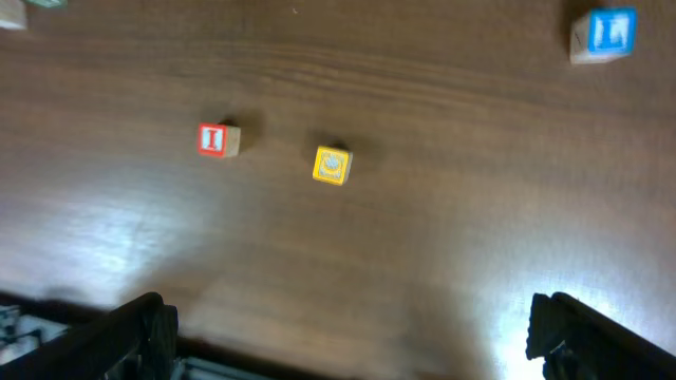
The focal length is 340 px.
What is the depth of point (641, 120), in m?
0.295
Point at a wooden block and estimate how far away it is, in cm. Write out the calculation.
Pixel: (219, 136)
Edges: (197, 138), (238, 143)
Apparent size = √((238 − 197)² + (143 − 138)²) = 41 px
Physical size ≈ 4.0 cm
Depth = focal length × physical size / apparent size = 340 × 4.0 / 41 = 33.2 cm
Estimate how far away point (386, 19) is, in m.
0.325
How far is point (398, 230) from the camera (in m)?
0.351
